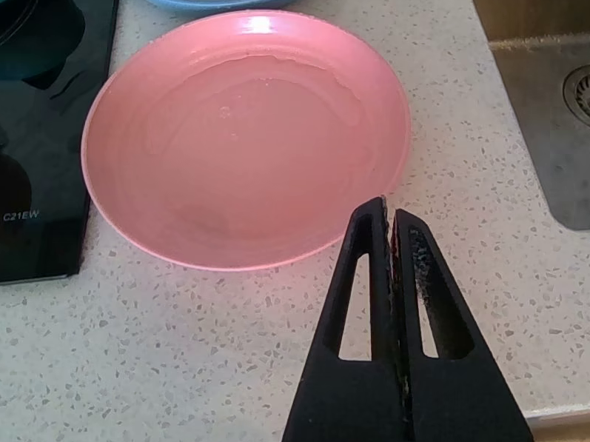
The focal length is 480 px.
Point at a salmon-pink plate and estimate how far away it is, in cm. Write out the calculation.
Pixel: (244, 158)
Edge pixels: (81, 140), (410, 140)
Size in pixels = 410 − 81 = 329 px
Physical size ≈ 20.3 cm
Distance from the camera = focal length × physical size ÷ size in pixels = 480 × 20.3 ÷ 329 = 29.6 cm
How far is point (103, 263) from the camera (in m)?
0.292
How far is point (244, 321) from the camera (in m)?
0.274
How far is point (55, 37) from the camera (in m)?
0.378
